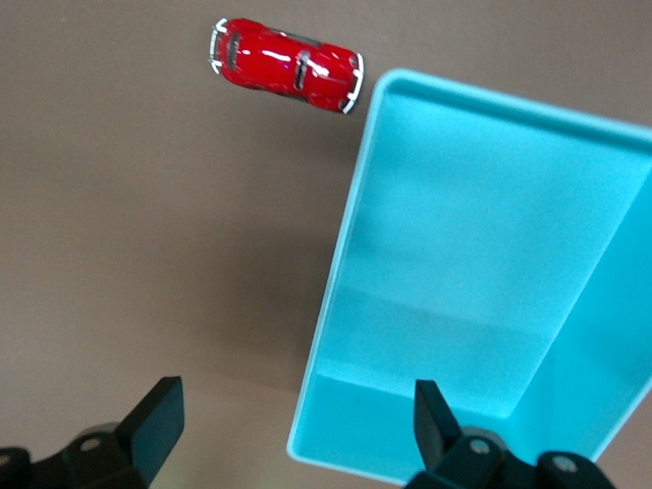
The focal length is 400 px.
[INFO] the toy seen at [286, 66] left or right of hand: Left.
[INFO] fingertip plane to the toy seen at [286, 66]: 138 millimeters.
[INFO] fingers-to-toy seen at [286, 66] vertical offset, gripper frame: Up 173 millimeters.
